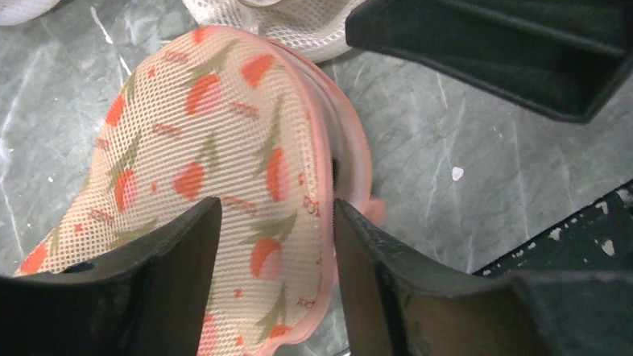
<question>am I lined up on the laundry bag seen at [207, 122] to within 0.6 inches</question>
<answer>No.</answer>
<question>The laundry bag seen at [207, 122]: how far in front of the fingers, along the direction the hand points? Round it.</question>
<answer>Still 2 inches.</answer>
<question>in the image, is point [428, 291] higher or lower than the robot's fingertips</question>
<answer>Point [428, 291] is lower in the image.</answer>
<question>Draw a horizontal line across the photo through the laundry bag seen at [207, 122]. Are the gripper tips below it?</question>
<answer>Yes.</answer>
